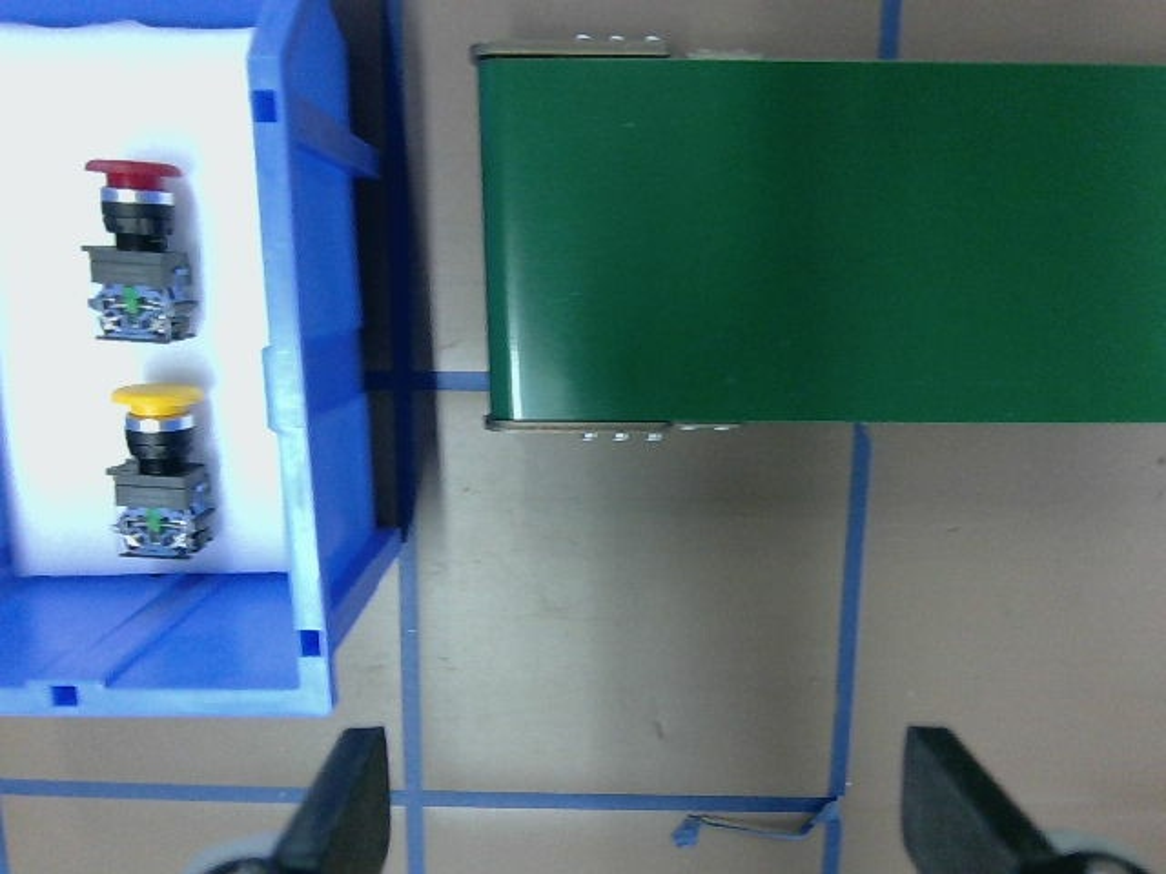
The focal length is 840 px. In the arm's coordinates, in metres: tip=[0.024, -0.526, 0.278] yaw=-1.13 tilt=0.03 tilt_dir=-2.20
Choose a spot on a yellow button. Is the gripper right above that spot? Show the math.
Yellow button: at (152, 399)
Spot straight below the gripper: (607, 472)
Error right in the picture ≈ -0.206 m
Error up in the picture ≈ 0.049 m
Picture right, in the arm's axes = (cos(yaw), sin(yaw)) = (cos(-1.13), sin(-1.13)) = (0.427, -0.904)
Picture up, in the arm's axes = (-sin(yaw), cos(yaw)) = (0.904, 0.427)
Move = error right * picture right + error up * picture up = -0.206 * (0.427, -0.904) + 0.049 * (0.904, 0.427) = (-0.044, 0.207) m
Goal = tip + move = (0.024, -0.526) + (-0.044, 0.207) = (-0.020, -0.319) m
Length of the move = sqrt((-0.044)^2 + 0.207^2) = 0.212 m
Lined up (within 0.02 m)? 0.212 >= 0.02, so no
